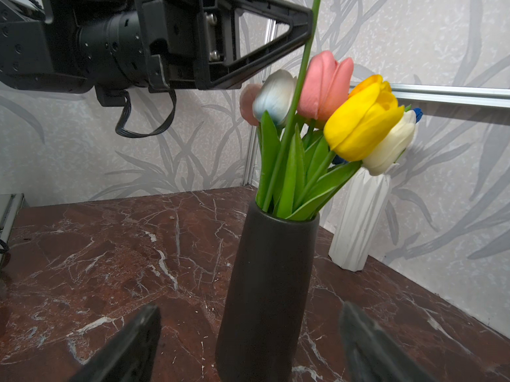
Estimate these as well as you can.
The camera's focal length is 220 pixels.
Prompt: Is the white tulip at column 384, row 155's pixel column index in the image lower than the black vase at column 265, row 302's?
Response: no

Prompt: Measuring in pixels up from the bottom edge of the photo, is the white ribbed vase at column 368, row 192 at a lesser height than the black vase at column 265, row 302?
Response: no

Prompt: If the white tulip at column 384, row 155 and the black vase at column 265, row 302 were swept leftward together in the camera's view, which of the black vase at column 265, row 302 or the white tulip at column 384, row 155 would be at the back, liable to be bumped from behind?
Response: the white tulip

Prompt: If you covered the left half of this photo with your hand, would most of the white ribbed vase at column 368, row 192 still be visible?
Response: yes

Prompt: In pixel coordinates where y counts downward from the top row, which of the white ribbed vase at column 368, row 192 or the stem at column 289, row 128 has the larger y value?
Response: the white ribbed vase

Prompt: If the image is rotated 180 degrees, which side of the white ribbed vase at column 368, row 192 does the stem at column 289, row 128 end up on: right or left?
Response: right

